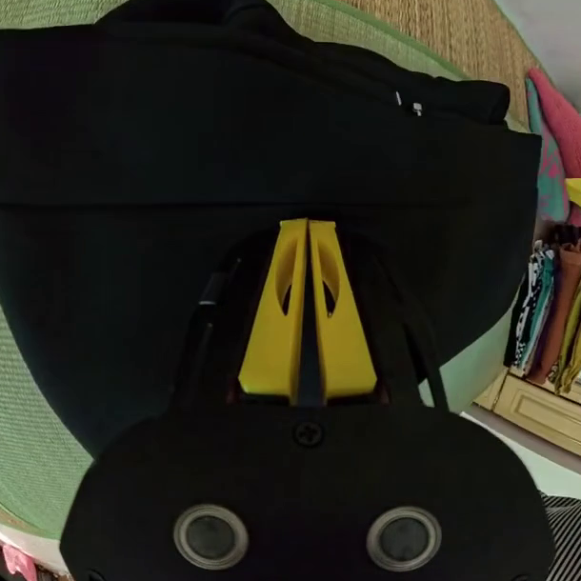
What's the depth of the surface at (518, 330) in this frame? 59.8 centimeters
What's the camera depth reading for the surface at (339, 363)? 7.2 centimeters
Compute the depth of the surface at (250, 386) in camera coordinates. 6.9 centimeters
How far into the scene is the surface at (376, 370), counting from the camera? 7.1 centimeters
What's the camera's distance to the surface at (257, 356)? 7.5 centimeters
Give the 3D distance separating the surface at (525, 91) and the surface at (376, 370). 74.9 centimeters
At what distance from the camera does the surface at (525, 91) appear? 34.9 centimeters
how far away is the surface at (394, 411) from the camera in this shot 5.6 centimeters
